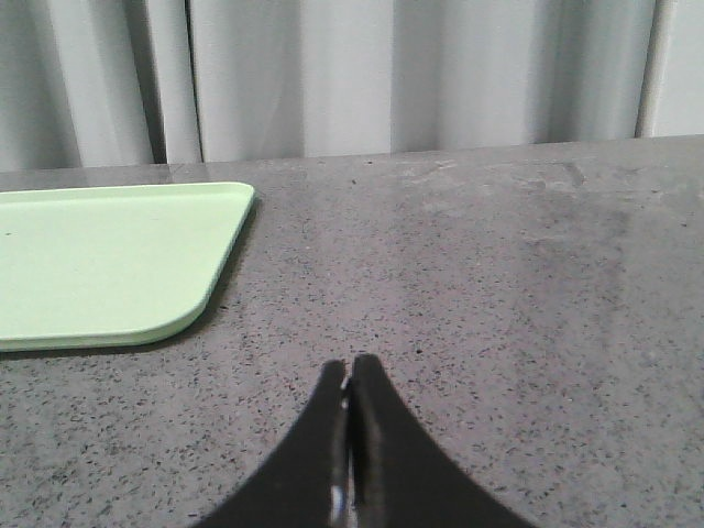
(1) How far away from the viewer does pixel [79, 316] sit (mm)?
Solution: Approximately 326 mm.
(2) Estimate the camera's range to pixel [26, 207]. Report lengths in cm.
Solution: Its depth is about 51.1 cm.
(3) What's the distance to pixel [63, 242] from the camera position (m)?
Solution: It's 0.429 m away.
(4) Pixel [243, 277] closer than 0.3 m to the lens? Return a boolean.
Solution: false
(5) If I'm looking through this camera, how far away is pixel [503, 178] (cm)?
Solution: It's roughly 53.9 cm from the lens.
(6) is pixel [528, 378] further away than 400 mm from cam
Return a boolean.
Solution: false
